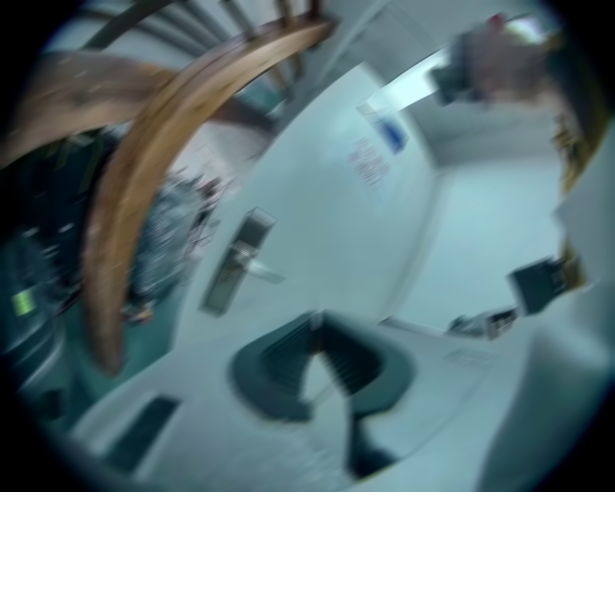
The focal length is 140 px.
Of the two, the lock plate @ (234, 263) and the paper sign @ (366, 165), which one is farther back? the paper sign
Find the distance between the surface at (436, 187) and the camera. 73.9 cm
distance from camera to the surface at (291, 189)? 40.8 cm
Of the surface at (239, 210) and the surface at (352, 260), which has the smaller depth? the surface at (239, 210)
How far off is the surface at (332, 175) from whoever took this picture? 44.8 cm
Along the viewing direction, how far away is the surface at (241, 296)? 40.2 cm
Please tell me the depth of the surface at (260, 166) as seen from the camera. 36.2 cm
